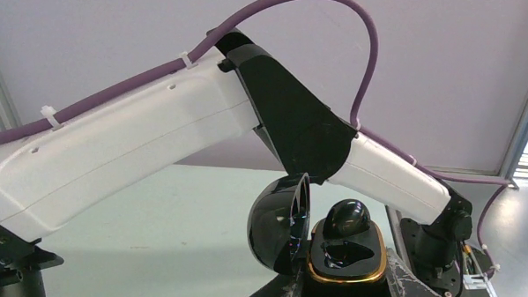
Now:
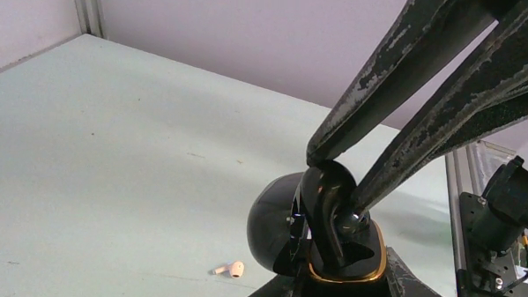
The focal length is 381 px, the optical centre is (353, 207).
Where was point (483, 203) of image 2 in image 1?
[419, 226]
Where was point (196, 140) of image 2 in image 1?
[137, 232]
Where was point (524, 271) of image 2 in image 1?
[471, 278]
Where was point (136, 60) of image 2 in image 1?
hidden
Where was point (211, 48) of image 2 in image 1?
hidden
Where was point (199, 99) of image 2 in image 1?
[135, 191]
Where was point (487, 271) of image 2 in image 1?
[437, 288]
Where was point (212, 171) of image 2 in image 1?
[158, 259]
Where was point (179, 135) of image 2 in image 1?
[119, 231]
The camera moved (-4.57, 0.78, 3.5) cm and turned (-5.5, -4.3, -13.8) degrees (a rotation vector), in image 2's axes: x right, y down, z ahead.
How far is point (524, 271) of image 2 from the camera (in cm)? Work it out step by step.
Match in image 1: (471, 278)
Lens distortion: small
Corrected for the turn = (471, 278) rotated by (5.5, 4.3, 13.8) degrees = (484, 272)
Parallax in x = 484 − 524 = -40 px
Pixels from centre = 484 − 353 = 131 px
Depth = (focal length × move right − pixels from centre × move ahead) ÷ parallax = (381 × (-4.57) − 131 × 3.5) ÷ (-40) = (-1741.17 − 458.5) ÷ (-40) = -2199.67 ÷ (-40) = 55.0 cm
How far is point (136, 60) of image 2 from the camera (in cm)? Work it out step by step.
Match in image 1: hidden, so can't triangulate
Depth by eye ≈ 67.6 cm
